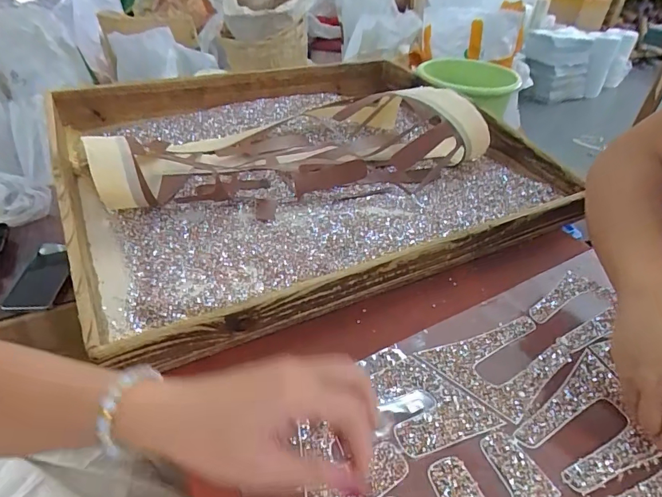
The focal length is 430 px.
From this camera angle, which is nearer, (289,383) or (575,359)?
(289,383)

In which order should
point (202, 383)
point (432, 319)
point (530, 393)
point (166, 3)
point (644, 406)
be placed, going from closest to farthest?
point (202, 383) < point (644, 406) < point (530, 393) < point (432, 319) < point (166, 3)

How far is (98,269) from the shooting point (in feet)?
1.695

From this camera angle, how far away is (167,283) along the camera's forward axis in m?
0.504

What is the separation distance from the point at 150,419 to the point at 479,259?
463 mm

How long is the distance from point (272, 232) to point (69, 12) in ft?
7.408

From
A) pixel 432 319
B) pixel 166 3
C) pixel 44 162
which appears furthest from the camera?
pixel 166 3

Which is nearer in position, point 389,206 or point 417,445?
point 417,445

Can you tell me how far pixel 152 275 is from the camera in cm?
51.4

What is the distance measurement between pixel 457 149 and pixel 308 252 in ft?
1.119

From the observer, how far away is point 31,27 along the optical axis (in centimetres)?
147.3

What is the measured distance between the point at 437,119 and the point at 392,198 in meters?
0.162

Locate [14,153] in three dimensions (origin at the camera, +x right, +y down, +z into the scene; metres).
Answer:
(-1.142, -0.343, 1.565)

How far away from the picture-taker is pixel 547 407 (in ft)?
1.367

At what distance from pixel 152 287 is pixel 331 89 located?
2.247 ft

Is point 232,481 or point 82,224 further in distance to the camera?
point 82,224

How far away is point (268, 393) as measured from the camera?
268 millimetres

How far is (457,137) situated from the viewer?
2.331ft

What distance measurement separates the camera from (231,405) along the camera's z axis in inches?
10.29

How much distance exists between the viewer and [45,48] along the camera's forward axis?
4.967 feet

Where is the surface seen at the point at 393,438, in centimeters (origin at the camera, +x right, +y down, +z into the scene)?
(5.6, 16.9, 38.6)

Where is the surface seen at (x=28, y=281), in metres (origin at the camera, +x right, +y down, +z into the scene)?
(-0.501, 0.054, 0.719)

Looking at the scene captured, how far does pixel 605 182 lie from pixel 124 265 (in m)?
0.584
